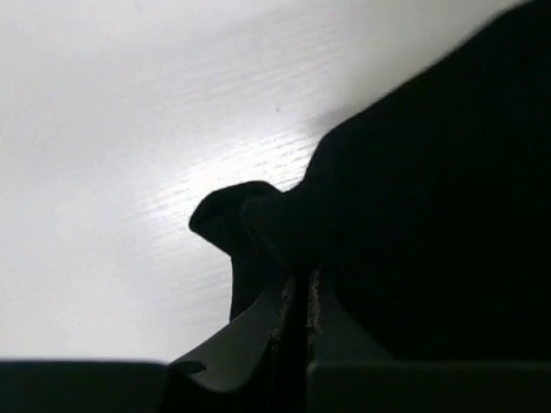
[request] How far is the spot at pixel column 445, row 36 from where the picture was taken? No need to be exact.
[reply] ~23 centimetres.
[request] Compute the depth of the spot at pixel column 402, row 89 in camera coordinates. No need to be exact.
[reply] ~24 centimetres.
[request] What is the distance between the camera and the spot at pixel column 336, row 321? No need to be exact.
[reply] ~10 centimetres.
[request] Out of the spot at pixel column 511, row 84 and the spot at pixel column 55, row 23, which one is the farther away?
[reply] The spot at pixel column 55, row 23.
